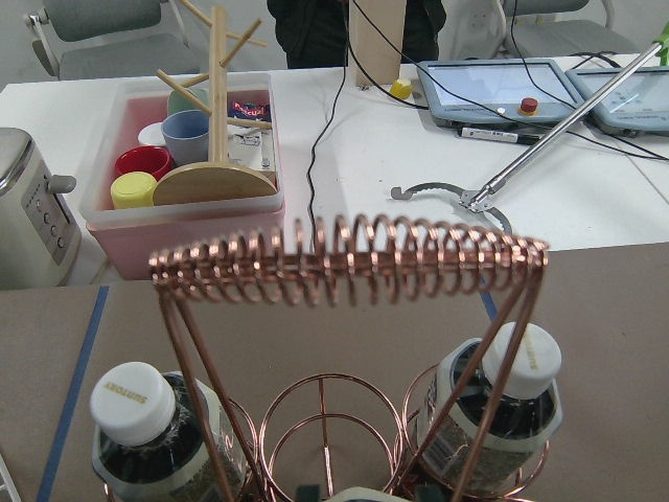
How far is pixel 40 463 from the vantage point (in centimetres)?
39.0

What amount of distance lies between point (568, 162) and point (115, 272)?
2.476ft

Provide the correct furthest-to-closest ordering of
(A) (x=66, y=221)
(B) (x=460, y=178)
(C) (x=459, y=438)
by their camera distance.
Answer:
(B) (x=460, y=178), (A) (x=66, y=221), (C) (x=459, y=438)

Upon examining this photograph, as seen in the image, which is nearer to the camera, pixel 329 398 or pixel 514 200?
pixel 329 398

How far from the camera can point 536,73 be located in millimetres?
1006

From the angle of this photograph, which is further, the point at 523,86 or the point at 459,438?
the point at 523,86

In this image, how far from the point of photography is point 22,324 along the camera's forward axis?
48.4 cm

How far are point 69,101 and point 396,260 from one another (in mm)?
1090

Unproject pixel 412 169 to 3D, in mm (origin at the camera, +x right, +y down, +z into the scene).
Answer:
(132, -144, 833)

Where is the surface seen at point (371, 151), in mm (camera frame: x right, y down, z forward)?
(65, -184, 871)

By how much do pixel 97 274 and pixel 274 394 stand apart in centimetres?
36.5

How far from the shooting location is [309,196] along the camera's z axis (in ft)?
2.581

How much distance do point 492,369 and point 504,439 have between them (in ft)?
0.119

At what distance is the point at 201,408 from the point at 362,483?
0.280 metres

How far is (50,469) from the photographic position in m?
0.387

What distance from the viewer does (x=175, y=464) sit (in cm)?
21.4

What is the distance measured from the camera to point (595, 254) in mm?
550

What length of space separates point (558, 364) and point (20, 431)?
1.399 ft

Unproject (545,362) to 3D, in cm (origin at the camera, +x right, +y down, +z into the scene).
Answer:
(9.0, 4.7, 20.9)

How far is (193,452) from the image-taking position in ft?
0.718

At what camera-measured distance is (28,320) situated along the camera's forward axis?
1.599 ft

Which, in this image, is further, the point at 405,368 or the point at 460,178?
the point at 460,178

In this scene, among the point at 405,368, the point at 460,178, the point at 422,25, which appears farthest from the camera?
the point at 422,25
